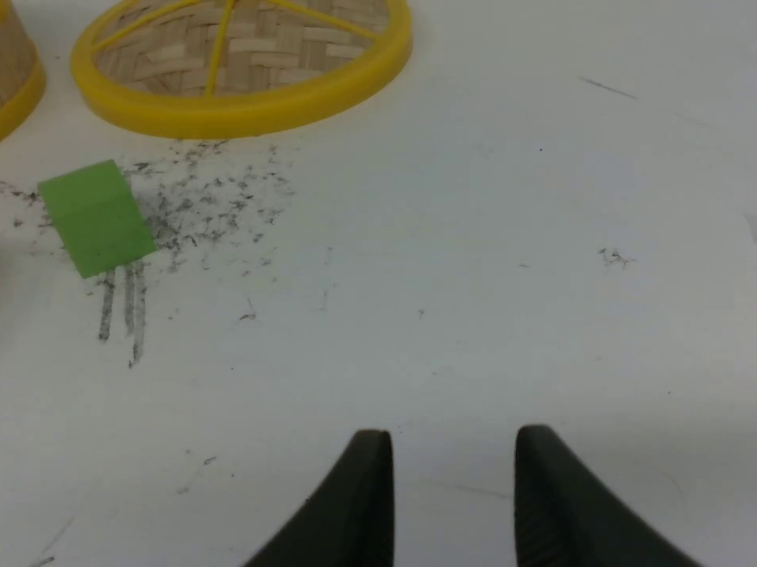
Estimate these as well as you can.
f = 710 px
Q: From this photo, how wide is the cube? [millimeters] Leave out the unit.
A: 34
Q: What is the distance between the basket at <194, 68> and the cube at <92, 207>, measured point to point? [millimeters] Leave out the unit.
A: 144
